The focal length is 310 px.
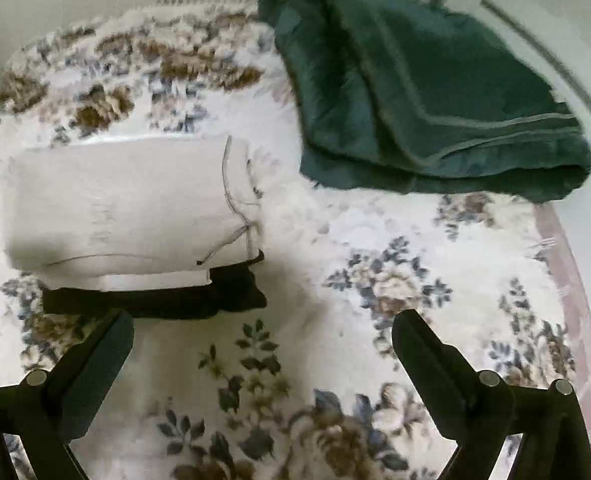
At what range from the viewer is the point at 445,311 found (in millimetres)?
449

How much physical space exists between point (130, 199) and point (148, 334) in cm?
20.0

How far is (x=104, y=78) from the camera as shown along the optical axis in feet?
1.831

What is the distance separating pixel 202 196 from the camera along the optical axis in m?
0.254

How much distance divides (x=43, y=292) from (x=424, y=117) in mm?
573

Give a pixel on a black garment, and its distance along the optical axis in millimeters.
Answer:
(163, 298), 374 millimeters

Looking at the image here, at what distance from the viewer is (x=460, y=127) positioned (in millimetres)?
341

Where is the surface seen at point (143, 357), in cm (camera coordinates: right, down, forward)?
(-18.9, 15.4, 34.1)

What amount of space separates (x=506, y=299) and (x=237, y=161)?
1.740 ft

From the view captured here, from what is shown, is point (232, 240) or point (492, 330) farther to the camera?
point (492, 330)

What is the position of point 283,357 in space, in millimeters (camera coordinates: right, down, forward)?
(-13, 151, 380)

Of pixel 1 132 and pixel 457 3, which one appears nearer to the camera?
pixel 1 132

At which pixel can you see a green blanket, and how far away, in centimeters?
(431, 92), 33.0 centimeters

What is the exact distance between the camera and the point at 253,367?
0.366 m

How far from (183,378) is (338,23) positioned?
0.592 m

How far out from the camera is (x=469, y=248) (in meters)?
0.511

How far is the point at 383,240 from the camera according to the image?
1.596 ft

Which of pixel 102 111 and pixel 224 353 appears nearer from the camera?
pixel 224 353

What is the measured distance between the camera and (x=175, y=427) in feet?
1.016
